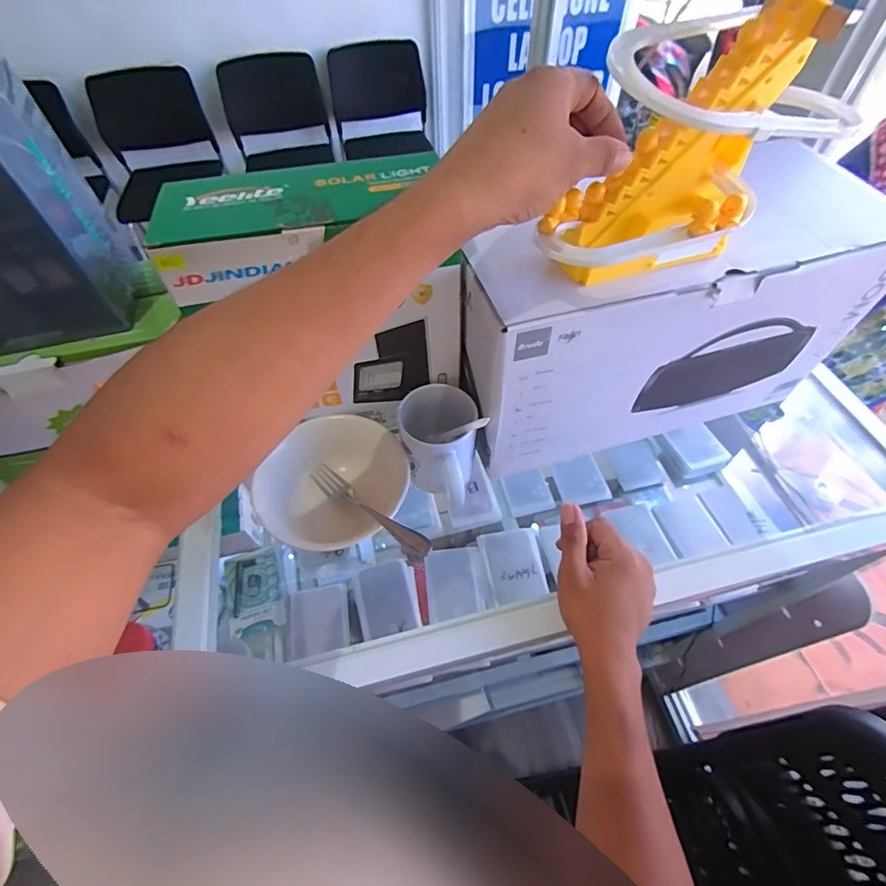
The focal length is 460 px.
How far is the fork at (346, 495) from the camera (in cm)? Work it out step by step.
Edge pixels: (316, 469), (427, 556)
True span: about 14.3 cm
Apparent span = sqrt((427 - 316)^2 + (556 - 469)^2) = 141 px
Distance from the camera = focal length * true span / apparent span = 460 * 14.3 / 141 = 46.7 cm
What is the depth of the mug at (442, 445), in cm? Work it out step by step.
Edge pixels: (451, 385), (451, 509)
True span: about 13.4 cm
Apparent span = 509 - 385 = 124 px
Distance from the camera = focal length * true span / apparent span = 460 * 13.4 / 124 = 49.7 cm
